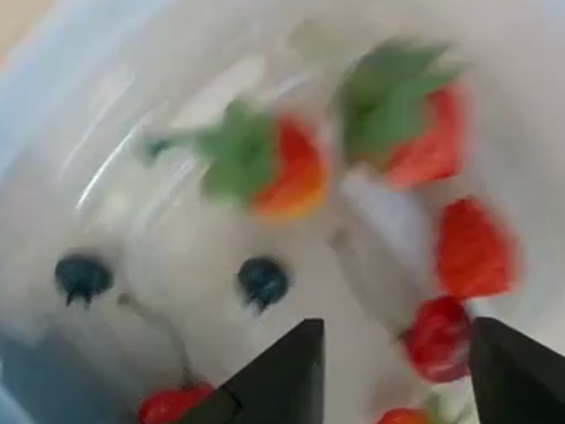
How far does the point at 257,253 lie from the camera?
0.163 meters

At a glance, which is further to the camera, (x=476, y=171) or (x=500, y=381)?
(x=476, y=171)

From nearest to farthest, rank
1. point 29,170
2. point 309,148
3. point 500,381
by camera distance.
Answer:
point 500,381, point 309,148, point 29,170

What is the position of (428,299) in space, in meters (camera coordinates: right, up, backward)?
(0.046, -0.027, -0.165)

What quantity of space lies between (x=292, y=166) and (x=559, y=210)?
85 millimetres

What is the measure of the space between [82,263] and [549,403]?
0.125 m

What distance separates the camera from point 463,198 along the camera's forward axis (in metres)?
0.153

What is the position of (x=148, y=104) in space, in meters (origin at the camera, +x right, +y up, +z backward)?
(-0.037, 0.029, -0.156)

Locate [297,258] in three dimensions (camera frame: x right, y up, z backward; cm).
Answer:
(0.5, -1.4, -16.3)

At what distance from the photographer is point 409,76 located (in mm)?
126

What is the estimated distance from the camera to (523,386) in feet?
0.234

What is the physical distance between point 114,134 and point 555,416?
0.435 ft

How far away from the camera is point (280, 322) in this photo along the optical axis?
6.63 inches

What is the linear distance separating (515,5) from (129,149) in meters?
0.115

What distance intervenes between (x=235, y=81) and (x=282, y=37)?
0.017 m

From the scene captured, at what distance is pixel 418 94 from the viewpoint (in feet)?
0.404

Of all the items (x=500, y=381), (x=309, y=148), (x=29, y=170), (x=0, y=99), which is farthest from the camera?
(x=29, y=170)

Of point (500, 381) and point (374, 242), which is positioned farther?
point (374, 242)

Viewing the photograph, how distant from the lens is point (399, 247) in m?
0.161

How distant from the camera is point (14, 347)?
0.521 ft

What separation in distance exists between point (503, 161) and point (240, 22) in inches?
3.33

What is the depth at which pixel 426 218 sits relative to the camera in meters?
0.159

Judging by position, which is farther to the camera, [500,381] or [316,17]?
[316,17]
